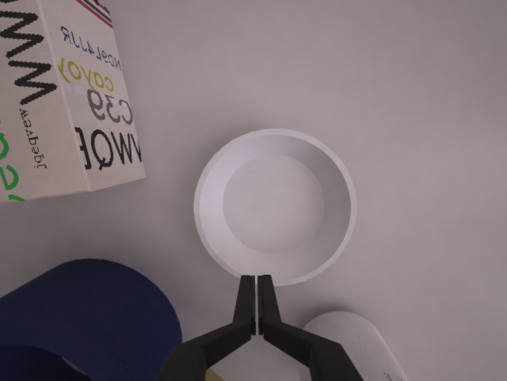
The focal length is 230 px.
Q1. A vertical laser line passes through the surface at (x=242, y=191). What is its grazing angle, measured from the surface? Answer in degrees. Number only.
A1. 90

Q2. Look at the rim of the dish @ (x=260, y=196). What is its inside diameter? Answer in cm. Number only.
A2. 7.7

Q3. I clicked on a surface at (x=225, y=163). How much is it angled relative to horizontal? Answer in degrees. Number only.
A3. 53

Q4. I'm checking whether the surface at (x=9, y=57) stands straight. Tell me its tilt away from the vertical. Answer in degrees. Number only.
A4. 90

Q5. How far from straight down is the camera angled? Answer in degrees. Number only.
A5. 11

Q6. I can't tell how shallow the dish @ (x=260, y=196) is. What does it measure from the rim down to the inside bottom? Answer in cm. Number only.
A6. 1.3

